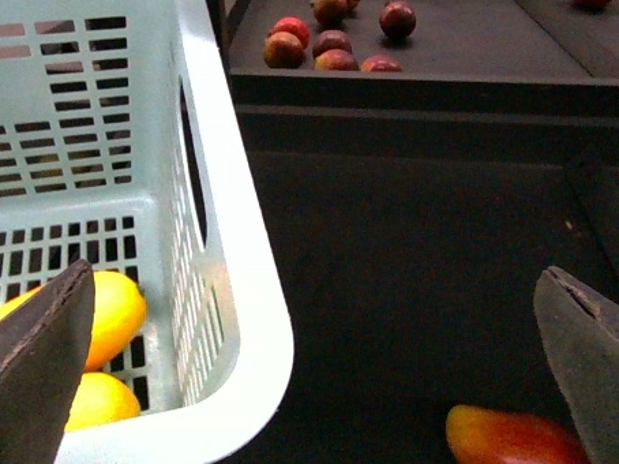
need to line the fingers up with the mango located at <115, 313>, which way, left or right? left
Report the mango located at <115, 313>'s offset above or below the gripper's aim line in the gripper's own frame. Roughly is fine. down 17 cm
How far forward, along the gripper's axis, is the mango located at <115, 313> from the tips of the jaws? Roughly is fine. 16 cm
